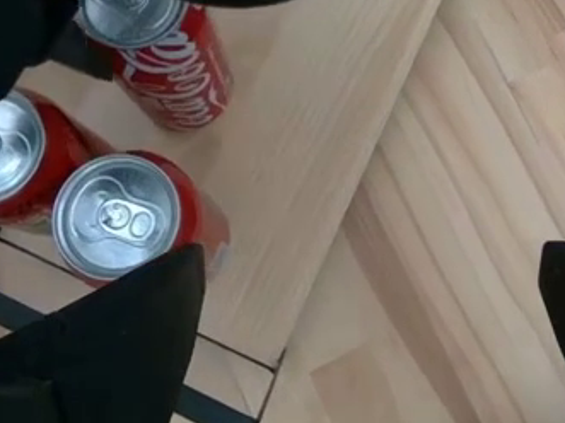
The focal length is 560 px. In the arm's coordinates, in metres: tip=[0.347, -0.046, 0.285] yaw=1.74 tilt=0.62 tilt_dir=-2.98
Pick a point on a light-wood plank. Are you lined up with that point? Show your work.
Light-wood plank: at (349, 79)
Spot straight below the gripper: (342, 298)
Offset right in the image ≈ 0.005 m
Offset up in the image ≈ 0.146 m
Image right, in the arm's axes = (cos(yaw), sin(yaw)) = (cos(1.74), sin(1.74)) = (-0.168, 0.986)
Image up, in the arm's axes = (-sin(yaw), cos(yaw)) = (-0.986, -0.168)
Move = offset right * image right + offset up * image up = 0.005 * (-0.168, 0.986) + 0.146 * (-0.986, -0.168) = (-0.145, -0.020) m
Goal = tip + move = (0.347, -0.046) + (-0.145, -0.020) = (0.202, -0.066) m
Length of the move = sqrt((-0.145)^2 + (-0.020)^2) = 0.146 m
Lined up (within 0.02 m)? 0.146 >= 0.02, so no
